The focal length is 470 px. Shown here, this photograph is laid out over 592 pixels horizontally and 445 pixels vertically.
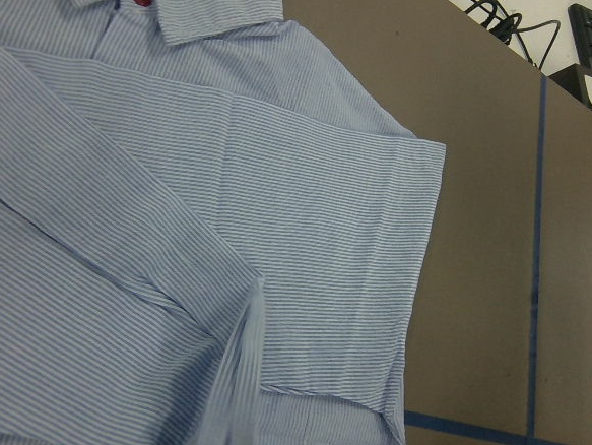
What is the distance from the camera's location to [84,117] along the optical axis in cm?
27.0

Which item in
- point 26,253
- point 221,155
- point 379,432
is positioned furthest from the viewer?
point 379,432

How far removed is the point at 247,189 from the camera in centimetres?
31.7

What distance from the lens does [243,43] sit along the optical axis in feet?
1.106

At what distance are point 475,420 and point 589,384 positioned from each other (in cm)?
17.5

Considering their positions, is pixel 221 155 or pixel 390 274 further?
pixel 390 274

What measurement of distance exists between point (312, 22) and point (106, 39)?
0.167 metres

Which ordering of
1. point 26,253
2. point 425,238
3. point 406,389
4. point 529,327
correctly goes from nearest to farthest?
point 26,253 < point 406,389 < point 425,238 < point 529,327

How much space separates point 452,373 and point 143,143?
0.294 m

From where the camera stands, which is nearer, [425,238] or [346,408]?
[346,408]

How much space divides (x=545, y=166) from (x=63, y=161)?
0.477 meters

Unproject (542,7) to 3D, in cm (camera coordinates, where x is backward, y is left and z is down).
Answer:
(-79.5, -41.7, -36.3)

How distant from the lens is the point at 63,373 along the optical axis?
0.764 feet

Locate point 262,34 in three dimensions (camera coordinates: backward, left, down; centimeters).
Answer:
(-33.9, 2.4, -13.5)

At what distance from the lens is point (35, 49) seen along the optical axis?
265 mm

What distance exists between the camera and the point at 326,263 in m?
0.338

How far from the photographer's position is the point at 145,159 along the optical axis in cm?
28.4

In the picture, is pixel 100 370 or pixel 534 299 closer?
pixel 100 370

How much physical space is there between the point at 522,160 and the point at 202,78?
13.82 inches

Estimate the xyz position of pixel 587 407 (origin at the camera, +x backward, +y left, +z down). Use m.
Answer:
(-0.466, -0.289, 0.184)

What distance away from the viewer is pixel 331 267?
33.9 cm

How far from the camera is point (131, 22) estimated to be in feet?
0.967

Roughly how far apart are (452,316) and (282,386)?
17.3cm
